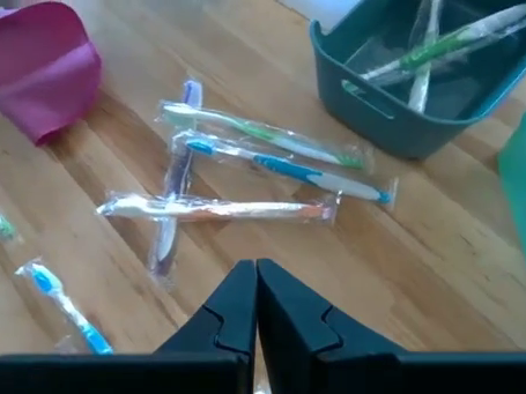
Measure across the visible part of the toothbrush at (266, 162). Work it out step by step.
Physical span ≈ 18.2 cm
Edges: (186, 139), (391, 198)
Span in the image = sqrt((391 - 186)^2 + (198 - 139)^2) = 213 px
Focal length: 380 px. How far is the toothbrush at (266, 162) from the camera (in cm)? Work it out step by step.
Distance from the camera = focal length * physical span / span in the image = 380 * 18.2 / 213 = 32.5 cm
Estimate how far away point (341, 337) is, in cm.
6.2
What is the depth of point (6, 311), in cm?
31.7
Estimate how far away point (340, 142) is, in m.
0.33
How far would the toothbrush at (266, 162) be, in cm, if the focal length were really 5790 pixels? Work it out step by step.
Distance from the camera = focal length * physical span / span in the image = 5790 * 18.2 / 213 = 494.7 cm
